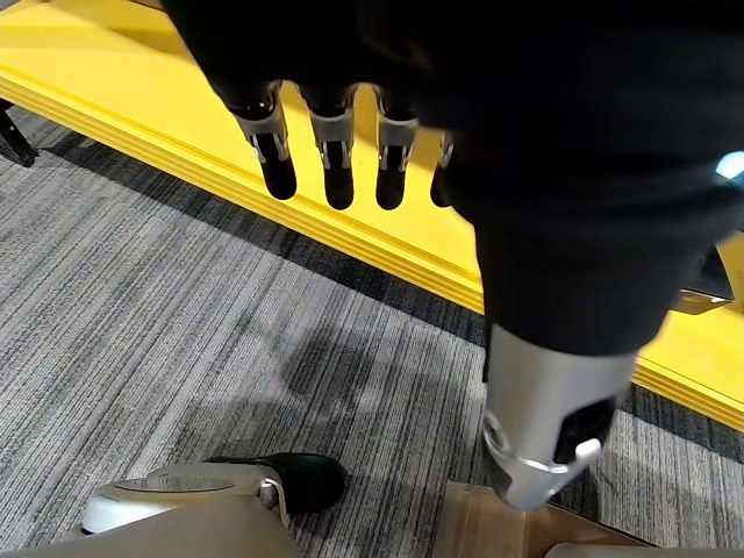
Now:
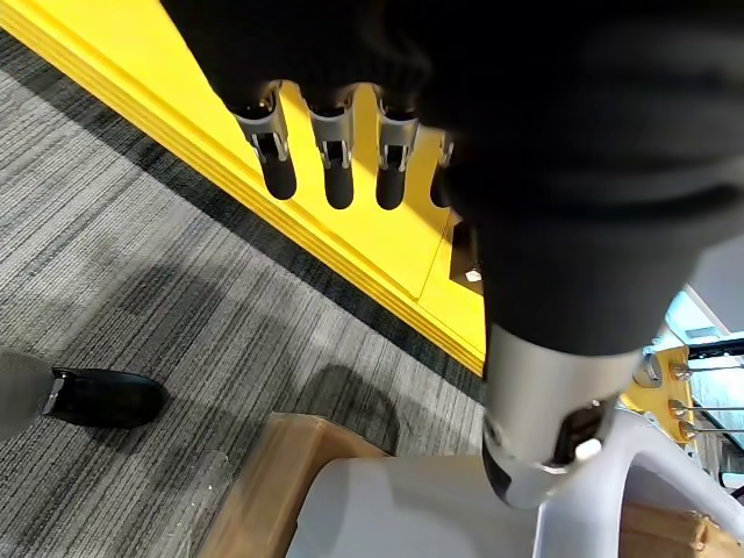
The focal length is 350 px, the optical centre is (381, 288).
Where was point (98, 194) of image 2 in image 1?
[254, 289]
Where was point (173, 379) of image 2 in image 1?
[347, 454]
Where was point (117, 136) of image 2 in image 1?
[259, 235]
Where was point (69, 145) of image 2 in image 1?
[226, 253]
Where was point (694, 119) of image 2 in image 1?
on the gripper
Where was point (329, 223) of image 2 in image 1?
hidden
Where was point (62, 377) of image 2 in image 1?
[255, 466]
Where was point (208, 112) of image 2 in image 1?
hidden
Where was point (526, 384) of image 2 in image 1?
on the gripper
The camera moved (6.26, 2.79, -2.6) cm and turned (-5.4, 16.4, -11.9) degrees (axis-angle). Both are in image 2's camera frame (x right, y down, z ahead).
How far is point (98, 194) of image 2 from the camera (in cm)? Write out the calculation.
Same point in image 1: (254, 289)
Lens distortion: small
Without the rotation = (254, 289) rotated by (5.4, -16.4, 11.9) degrees = (129, 211)
Shift in x = 129 - 98 = 31 px
Pixels from centre = 129 - 381 = -252 px
Depth = (focal length × move right - pixels from centre × move ahead) / shift = (350 × 6.26 - (-252) × (-2.6)) / 31 = (2191 - 655.2) / 31 = 1535.8 / 31 = 49.5 cm
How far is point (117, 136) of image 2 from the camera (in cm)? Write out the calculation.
Same point in image 1: (259, 235)
Lens distortion: small
Without the rotation = (259, 235) rotated by (5.4, -16.4, 11.9) degrees = (147, 149)
Shift in x = 147 - 117 = 30 px
Pixels from centre = 147 - 381 = -234 px
Depth = (focal length × move right - pixels from centre × move ahead) / shift = (350 × 6.26 - (-234) × (-2.6)) / 30 = (2191 - 608.4) / 30 = 1582.6 / 30 = 52.8 cm
